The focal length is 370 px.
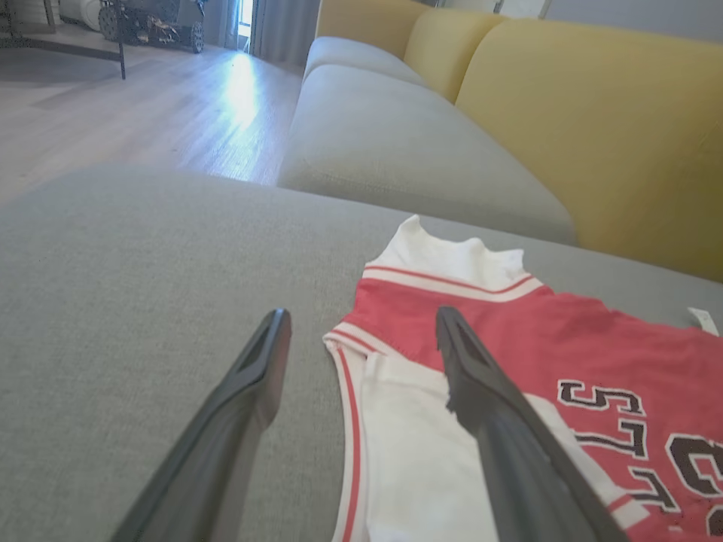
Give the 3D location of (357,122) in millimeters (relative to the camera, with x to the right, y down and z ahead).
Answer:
(-9, -309, 777)

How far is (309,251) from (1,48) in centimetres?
260.0

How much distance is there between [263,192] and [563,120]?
0.779m

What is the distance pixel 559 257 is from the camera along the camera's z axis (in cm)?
43.7

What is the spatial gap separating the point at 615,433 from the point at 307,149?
1.947 ft

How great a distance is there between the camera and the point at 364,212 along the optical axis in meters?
0.416

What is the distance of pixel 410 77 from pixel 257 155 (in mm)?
804

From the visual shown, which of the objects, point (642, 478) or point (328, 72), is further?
point (328, 72)

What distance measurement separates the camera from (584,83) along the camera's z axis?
81.7 cm

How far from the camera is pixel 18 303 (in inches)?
8.45

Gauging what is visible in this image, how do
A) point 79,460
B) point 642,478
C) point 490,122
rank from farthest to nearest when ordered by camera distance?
1. point 490,122
2. point 642,478
3. point 79,460

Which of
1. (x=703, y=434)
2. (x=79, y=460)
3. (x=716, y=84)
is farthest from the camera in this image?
(x=716, y=84)

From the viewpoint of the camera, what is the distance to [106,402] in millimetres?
177

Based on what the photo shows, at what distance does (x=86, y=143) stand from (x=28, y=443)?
4.574 ft

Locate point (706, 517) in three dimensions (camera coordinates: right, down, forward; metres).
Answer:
(0.199, 0.142, 0.194)

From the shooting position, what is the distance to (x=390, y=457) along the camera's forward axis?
179 millimetres

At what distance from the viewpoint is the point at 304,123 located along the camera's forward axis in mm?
781

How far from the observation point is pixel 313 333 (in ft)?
0.789

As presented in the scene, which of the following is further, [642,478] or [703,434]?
[703,434]

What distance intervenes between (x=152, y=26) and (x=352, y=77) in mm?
2282

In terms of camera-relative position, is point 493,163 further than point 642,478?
Yes

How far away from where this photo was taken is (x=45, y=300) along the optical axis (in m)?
0.220

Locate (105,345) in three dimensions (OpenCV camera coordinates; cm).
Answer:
(-14.3, 4.2, 20.1)
